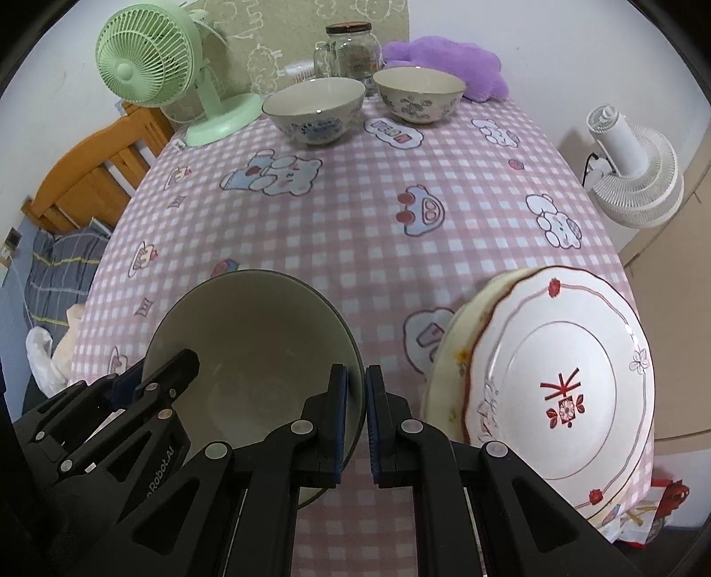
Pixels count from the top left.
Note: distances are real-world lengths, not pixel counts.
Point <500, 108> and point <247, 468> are 22 inches apart.
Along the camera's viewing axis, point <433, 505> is 2 inches out.
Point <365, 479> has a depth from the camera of 6 inches.
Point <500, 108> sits 13 inches from the camera.
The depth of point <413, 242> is 9 inches.
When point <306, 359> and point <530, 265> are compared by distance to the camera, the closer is point <306, 359>.
